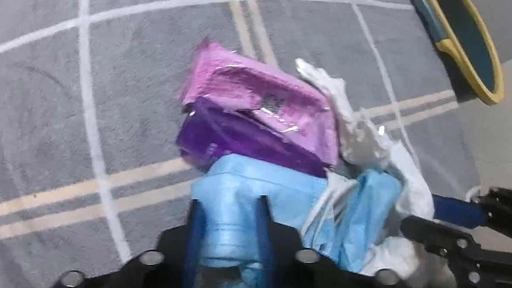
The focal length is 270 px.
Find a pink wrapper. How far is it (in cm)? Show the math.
Pixel: (261, 97)
Edge pixels: (191, 69), (335, 130)
Apparent size = sqrt((335 - 191)^2 + (130 - 69)^2) = 156 px
True size: about 9.8 cm
Depth = focal length * true size / apparent size = 270 * 9.8 / 156 = 17.0 cm
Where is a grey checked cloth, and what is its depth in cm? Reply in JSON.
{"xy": [27, 97], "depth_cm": 13.9}
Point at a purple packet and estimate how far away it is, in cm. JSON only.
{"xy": [243, 140], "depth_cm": 14.6}
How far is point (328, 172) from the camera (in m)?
0.157
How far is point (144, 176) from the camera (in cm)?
15.2
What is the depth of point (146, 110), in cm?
16.0
